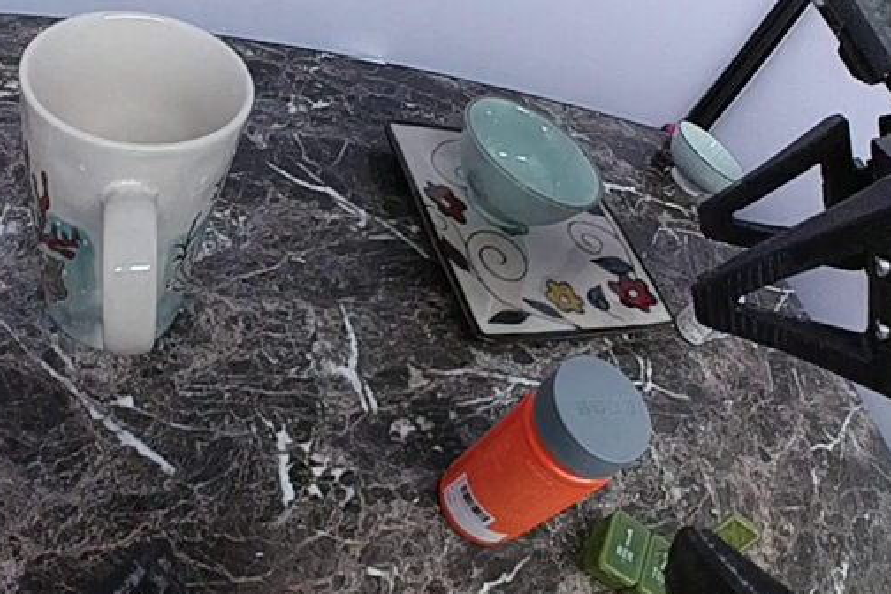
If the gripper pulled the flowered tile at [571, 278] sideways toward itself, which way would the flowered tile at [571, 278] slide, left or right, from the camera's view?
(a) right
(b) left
b
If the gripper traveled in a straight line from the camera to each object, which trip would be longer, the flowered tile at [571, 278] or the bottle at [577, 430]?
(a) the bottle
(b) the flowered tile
b
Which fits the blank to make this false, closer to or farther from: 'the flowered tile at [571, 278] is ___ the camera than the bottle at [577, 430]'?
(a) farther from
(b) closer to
b
